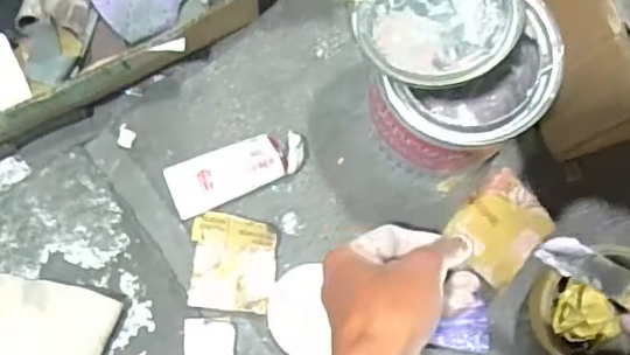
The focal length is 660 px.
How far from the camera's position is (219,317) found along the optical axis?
0.473 m

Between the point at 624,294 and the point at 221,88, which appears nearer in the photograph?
the point at 624,294

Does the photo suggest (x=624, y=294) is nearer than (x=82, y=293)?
Yes

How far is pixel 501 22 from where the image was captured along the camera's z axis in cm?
36.2

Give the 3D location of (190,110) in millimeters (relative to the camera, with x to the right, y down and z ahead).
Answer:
(-95, -51, 501)

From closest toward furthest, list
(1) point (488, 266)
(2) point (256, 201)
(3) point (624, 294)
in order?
(3) point (624, 294) → (1) point (488, 266) → (2) point (256, 201)

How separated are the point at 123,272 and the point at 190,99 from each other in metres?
0.138

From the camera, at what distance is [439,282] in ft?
1.224

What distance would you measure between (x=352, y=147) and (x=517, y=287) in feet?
0.517

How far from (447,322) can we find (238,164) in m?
0.187

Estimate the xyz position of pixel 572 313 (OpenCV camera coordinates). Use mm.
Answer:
(178, 94, 455)

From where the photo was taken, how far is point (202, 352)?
457mm

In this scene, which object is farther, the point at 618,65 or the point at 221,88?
the point at 221,88

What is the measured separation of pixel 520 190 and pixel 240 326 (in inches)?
8.69

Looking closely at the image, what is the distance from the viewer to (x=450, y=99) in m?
0.466

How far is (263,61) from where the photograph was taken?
50.7cm

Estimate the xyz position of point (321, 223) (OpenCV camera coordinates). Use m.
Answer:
(0.005, 0.034, 0.488)

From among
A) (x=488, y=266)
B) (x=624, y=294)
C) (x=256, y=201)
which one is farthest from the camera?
(x=256, y=201)

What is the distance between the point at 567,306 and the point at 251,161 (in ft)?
0.800

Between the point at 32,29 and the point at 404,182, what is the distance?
29.1 cm

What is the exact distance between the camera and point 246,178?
47.4 cm

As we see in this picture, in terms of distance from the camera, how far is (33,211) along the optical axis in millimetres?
478

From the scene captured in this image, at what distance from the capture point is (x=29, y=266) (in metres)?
0.473
